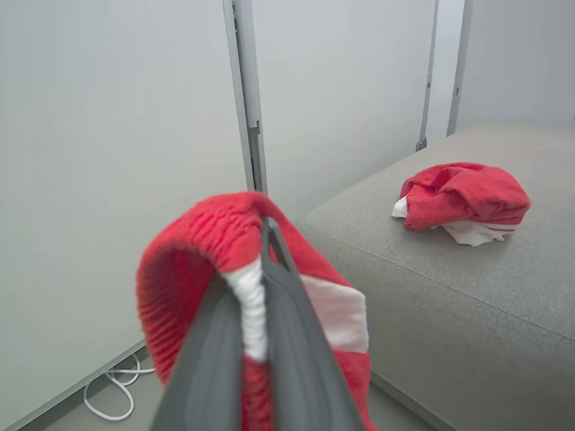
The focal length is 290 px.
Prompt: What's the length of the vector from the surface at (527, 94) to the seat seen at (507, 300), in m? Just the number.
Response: 1.021

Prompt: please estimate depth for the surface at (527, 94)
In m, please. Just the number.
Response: 1.043

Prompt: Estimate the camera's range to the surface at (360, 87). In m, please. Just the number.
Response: 1.029

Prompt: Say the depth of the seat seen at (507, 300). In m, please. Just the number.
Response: 0.379

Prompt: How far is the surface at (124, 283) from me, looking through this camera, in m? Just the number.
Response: 0.611

